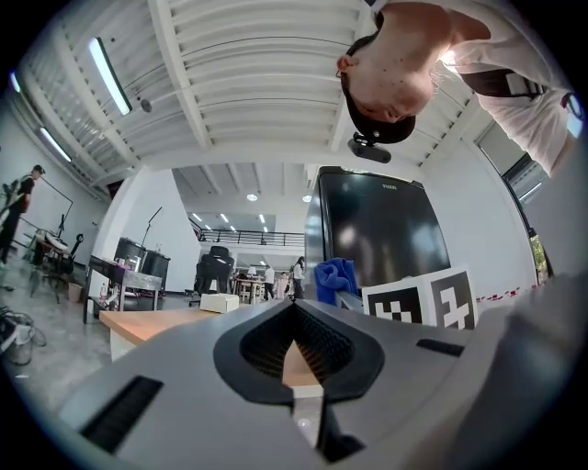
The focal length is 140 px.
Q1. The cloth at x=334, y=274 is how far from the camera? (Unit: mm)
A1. Around 227 mm.

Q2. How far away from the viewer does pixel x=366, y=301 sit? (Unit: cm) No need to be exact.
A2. Around 13 cm.

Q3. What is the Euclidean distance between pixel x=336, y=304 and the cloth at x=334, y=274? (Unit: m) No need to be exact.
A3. Around 0.05 m.

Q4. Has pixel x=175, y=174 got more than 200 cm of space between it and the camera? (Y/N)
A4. Y.

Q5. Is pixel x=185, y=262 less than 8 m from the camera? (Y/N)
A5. Y.

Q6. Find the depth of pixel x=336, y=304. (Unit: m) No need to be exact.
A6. Around 0.22 m.

